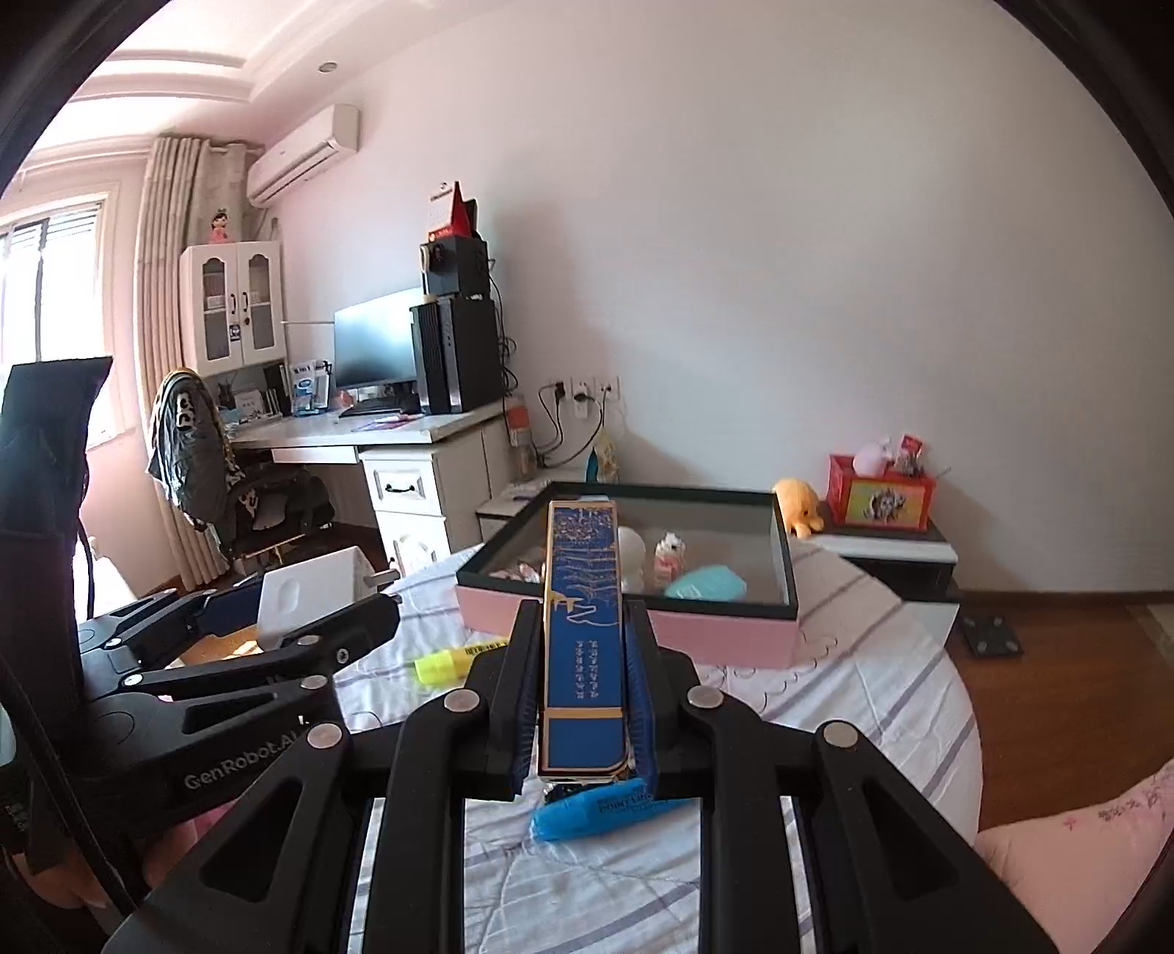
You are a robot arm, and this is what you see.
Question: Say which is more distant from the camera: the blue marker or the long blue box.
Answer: In terms of distance to the camera, between the blue marker and the long blue box the larger belongs to the blue marker.

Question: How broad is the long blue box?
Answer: A grasp on the long blue box requires a jaw opening of about 0.018 m.

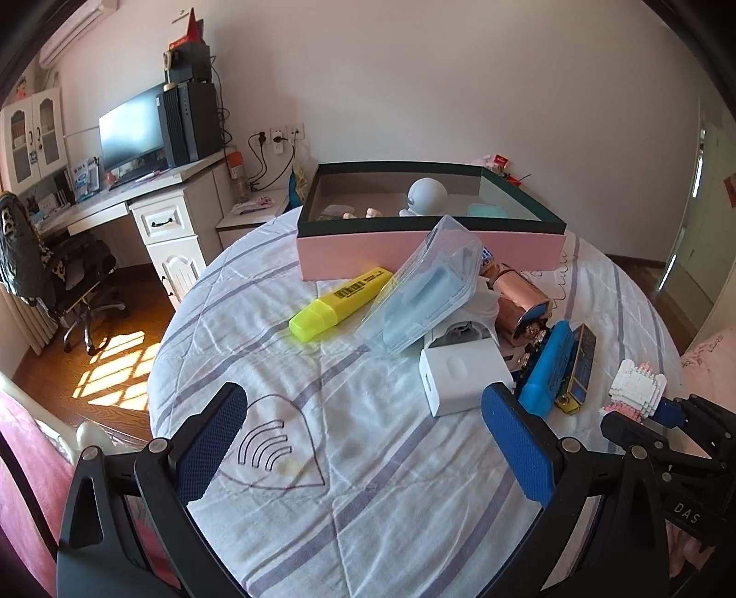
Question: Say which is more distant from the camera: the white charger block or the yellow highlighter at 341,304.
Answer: In terms of distance to the camera, between the white charger block and the yellow highlighter at 341,304 the larger belongs to the yellow highlighter.

